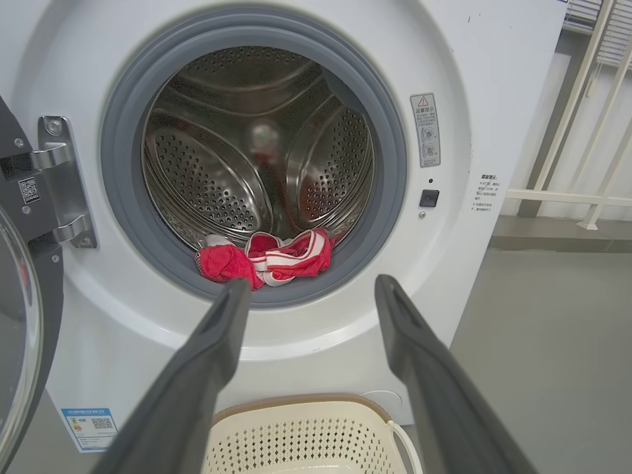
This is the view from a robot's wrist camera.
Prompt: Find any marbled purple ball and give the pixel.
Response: I'd need a view that shows the marbled purple ball, and this one doesn't.

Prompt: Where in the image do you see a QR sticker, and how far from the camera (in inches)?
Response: (29, 189), 11.2in

